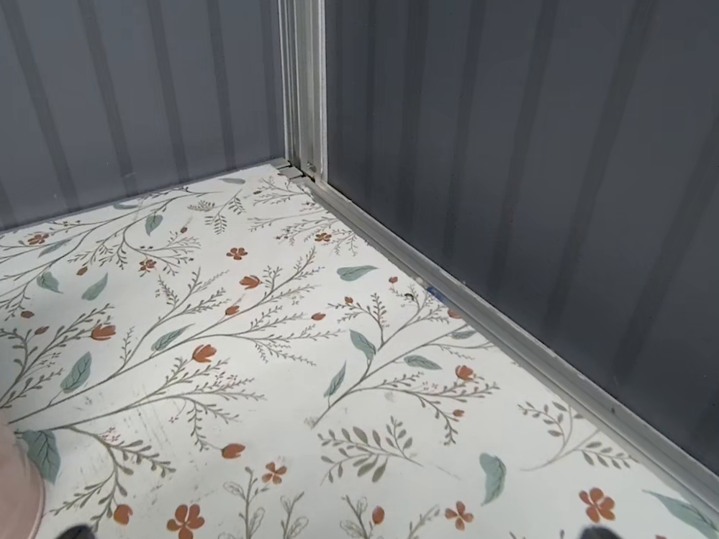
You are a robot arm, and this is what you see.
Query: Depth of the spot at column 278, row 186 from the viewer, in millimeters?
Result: 544mm.
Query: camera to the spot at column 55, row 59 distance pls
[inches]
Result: 16.1in.
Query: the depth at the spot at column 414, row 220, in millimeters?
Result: 457mm.
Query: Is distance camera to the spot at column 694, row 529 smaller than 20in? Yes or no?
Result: Yes.
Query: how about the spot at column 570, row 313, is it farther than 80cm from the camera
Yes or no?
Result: No.
